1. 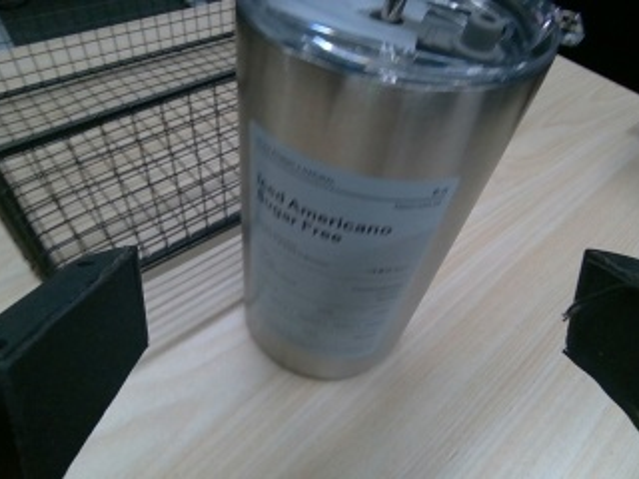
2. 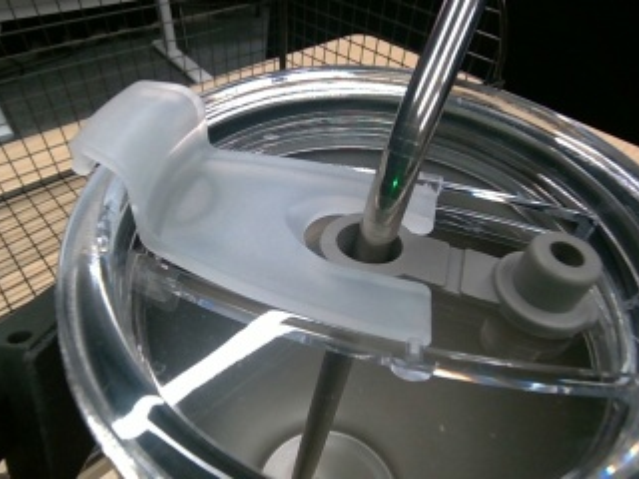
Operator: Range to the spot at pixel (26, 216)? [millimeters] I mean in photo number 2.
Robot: 300
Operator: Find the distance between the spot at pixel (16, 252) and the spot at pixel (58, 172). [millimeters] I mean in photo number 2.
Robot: 85
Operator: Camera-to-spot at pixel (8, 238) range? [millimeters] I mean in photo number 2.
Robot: 285
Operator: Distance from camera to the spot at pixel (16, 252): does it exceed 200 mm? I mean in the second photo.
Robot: Yes
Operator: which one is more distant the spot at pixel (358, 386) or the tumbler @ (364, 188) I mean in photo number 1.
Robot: spot at pixel (358, 386)
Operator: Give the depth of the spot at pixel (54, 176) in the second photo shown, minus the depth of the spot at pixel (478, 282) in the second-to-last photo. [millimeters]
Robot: 66
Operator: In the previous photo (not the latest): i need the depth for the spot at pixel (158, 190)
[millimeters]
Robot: 289
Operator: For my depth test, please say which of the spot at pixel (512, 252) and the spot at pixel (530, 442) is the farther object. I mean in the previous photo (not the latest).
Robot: spot at pixel (512, 252)
